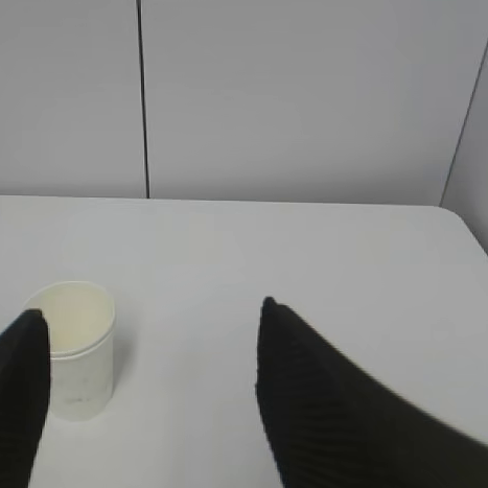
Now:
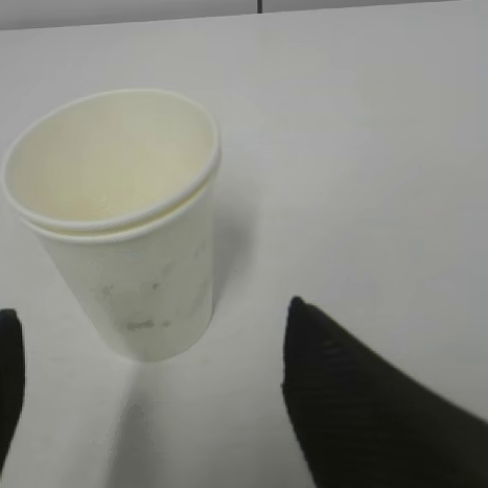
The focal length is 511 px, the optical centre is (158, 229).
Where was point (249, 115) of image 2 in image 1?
[137, 274]
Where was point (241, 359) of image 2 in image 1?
[125, 418]
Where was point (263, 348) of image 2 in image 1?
[136, 412]
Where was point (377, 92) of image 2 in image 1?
[209, 264]
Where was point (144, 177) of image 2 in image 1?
[79, 323]
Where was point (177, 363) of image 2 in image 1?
[92, 421]
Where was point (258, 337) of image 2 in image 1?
[134, 406]
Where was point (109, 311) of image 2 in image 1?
[61, 393]
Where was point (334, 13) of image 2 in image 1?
[192, 204]
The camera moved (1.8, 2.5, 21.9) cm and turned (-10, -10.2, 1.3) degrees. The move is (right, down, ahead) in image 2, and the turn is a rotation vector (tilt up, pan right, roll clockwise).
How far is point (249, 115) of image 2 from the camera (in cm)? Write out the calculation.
In image 1: (137, 274)
Lens distortion: small
Corrected for the turn = (137, 274) rotated by (10, 10.2, -1.3) degrees = (229, 184)
Shift in y = 184 - 115 = 69 px
Pixels from centre = 184 - 229 = -45 px
Depth = (focal length * move down - pixels from centre * move ahead) / shift = (511 * 2.5 - (-45) * 21.9) / 69 = (1277.5 - (-985.5)) / 69 = 2263 / 69 = 32.8 cm
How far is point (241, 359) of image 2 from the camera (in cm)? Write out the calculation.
In image 1: (125, 418)
Lens distortion: small
Corrected for the turn = (125, 418) rotated by (10, 10.2, -1.3) degrees = (219, 322)
Shift in y = 322 - 359 = -37 px
Pixels from centre = 322 - 229 = 93 px
Depth = (focal length * move down - pixels from centre * move ahead) / shift = (511 * 2.5 - 93 * 21.9) / (-37) = (1277.5 - 2036.7) / (-37) = -759.2 / (-37) = 20.5 cm
